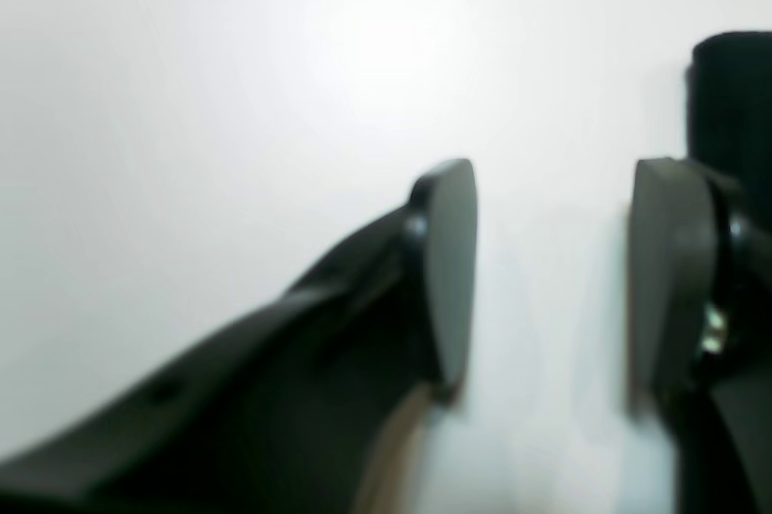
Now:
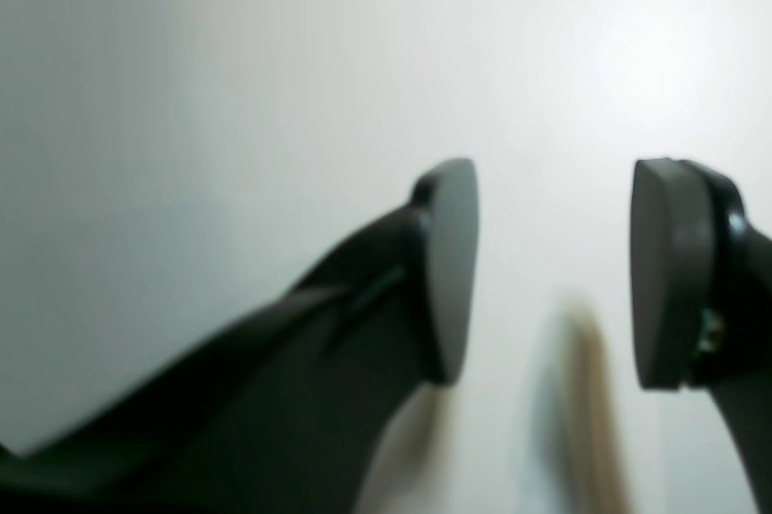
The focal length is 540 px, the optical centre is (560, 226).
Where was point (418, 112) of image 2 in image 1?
out of view
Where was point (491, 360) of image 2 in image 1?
out of view
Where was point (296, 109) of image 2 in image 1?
out of view
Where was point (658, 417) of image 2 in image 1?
out of view
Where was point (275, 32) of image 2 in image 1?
out of view
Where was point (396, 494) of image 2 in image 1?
out of view
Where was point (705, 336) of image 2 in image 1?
on the gripper
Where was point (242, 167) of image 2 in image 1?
out of view
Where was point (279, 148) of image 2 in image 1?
out of view
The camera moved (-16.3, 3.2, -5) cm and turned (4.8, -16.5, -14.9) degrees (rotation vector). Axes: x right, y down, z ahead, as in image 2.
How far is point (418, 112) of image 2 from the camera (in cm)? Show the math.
Same point in image 1: out of view, so can't triangulate
Estimated depth ≈ 18.2 cm
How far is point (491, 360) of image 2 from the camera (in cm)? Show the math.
Same point in image 1: out of view, so can't triangulate
Estimated depth ≈ 16.5 cm
